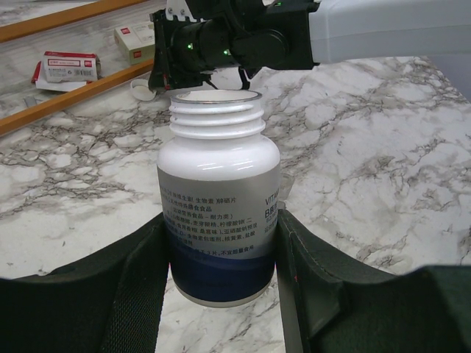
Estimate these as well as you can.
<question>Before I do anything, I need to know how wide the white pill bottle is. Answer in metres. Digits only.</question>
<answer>0.046</answer>
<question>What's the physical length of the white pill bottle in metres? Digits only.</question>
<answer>0.090</answer>
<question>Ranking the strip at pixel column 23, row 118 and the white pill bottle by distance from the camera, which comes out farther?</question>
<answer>strip</answer>
